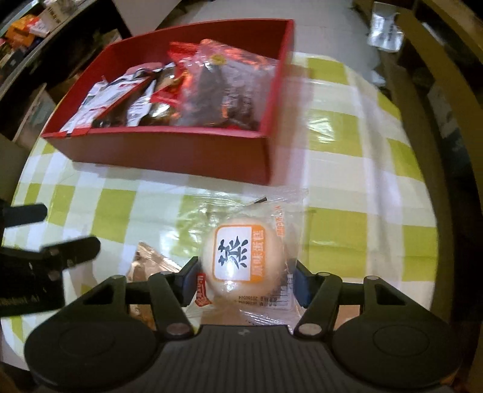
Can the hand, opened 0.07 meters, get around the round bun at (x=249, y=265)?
yes
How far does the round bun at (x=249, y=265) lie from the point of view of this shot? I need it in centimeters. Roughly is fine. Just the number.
12
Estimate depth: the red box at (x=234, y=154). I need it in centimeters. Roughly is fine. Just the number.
15
